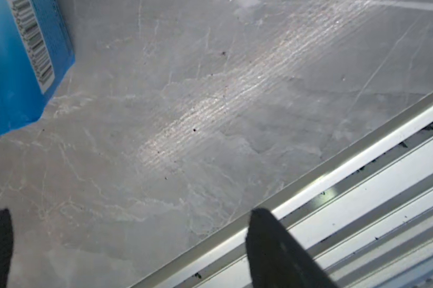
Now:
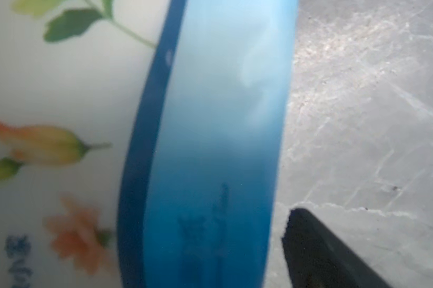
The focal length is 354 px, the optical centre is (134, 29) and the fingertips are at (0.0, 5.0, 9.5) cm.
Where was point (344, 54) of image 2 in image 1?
out of view
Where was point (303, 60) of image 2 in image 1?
out of view
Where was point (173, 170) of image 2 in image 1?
out of view
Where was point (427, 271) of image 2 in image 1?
[276, 107]
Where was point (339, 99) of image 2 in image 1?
[158, 4]
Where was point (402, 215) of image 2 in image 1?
[237, 71]
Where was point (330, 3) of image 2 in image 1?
out of view
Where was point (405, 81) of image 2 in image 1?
out of view
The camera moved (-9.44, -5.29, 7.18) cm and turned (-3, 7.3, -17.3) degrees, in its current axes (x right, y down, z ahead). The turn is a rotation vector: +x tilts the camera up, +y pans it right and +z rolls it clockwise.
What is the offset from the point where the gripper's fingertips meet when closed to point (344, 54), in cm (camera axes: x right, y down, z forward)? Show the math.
Match in image 1: out of view, so can't triangulate
Depth ≈ 14.6 cm
Right of the camera = (x - centre x) * depth / focal length = (344 - 134) * 14.6 / 354 = 8.7 cm
Down from the camera = (y - centre y) * depth / focal length = (54 - 29) * 14.6 / 354 = 1.0 cm
Offset = (right, down, depth) - fingertips = (8.7, 1.0, 14.6) - (0.0, 5.0, 9.5) = (8.7, -4.0, 5.1) cm
Between the fingers? no
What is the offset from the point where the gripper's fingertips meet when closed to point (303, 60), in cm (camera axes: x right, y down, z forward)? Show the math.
Match in image 1: out of view, so can't triangulate
Depth ≈ 14.8 cm
Right of the camera = (x - centre x) * depth / focal length = (303 - 134) * 14.8 / 354 = 7.1 cm
Down from the camera = (y - centre y) * depth / focal length = (60 - 29) * 14.8 / 354 = 1.3 cm
Offset = (right, down, depth) - fingertips = (7.1, 1.3, 14.8) - (0.0, 5.0, 9.5) = (7.1, -3.7, 5.3) cm
Between the fingers? no
